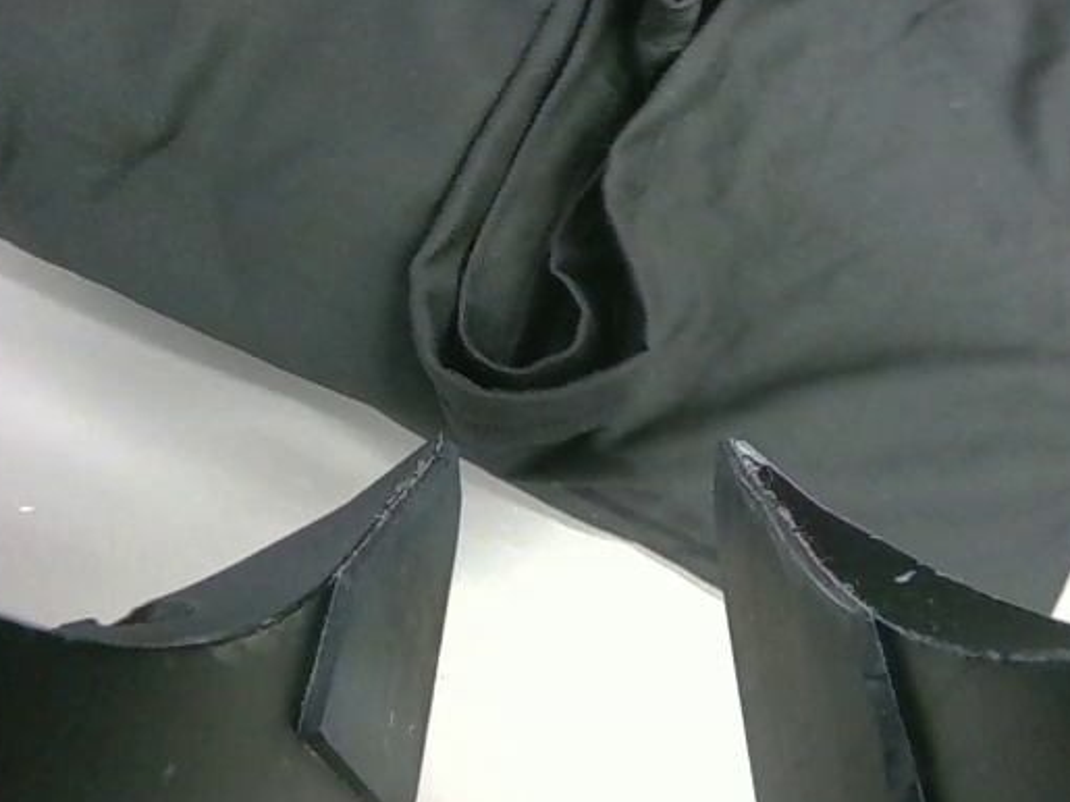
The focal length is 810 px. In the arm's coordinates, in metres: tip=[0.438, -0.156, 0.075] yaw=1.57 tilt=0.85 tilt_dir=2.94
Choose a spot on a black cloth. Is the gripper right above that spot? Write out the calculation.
Black cloth: at (601, 165)
Spot straight below the gripper: (557, 443)
Gap right in the picture ~ 0.012 m
Gap up in the picture ~ 0.061 m
Picture right, in the arm's axes = (cos(yaw), sin(yaw)) = (cos(1.57), sin(1.57)) = (0.001, 1.000)
Picture up, in the arm's axes = (-sin(yaw), cos(yaw)) = (-1.000, 0.001)
Move = gap right * picture right + gap up * picture up = 0.012 * (0.001, 1.000) + 0.061 * (-1.000, 0.001) = (-0.061, 0.012) m
New position = tip + move = (0.438, -0.156) + (-0.061, 0.012) = (0.377, -0.144) m
Length of the move = sqrt((-0.061)**2 + 0.012**2) = 0.062 m
Lined up (within 0.02 m)? 0.062 >= 0.02, so no
